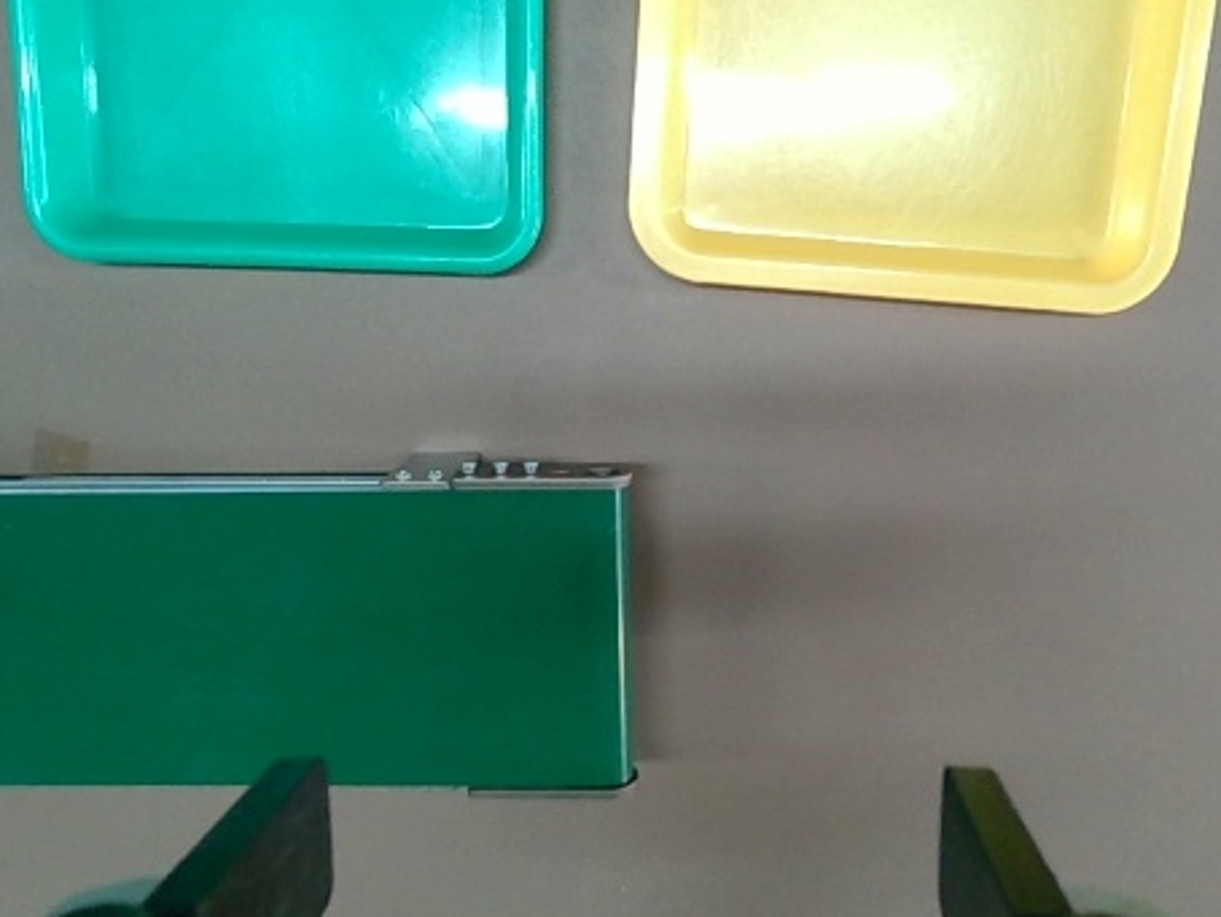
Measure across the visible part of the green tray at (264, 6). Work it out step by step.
True span: about 25.4 cm
Edge pixels: (9, 20), (544, 20)
Apparent span = 544 - 9 = 535 px
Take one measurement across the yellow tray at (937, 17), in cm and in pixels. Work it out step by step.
True span: about 27.0 cm
Edge pixels: (638, 11), (1210, 41)
Apparent span = sqrt((1210 - 638)^2 + (41 - 11)^2) = 573 px
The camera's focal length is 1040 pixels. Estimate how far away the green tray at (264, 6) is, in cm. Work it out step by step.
Depth = focal length * true span / apparent span = 1040 * 25.4 / 535 = 49.4 cm
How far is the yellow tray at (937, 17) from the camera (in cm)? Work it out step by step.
Depth = focal length * true span / apparent span = 1040 * 27.0 / 573 = 49.0 cm
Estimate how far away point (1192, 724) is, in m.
0.569
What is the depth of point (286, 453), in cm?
54.7
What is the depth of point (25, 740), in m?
0.499
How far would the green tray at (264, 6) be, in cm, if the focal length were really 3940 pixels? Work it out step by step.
Depth = focal length * true span / apparent span = 3940 * 25.4 / 535 = 187.1 cm
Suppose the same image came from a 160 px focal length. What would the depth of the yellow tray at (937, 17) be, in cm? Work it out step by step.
Depth = focal length * true span / apparent span = 160 * 27.0 / 573 = 7.5 cm
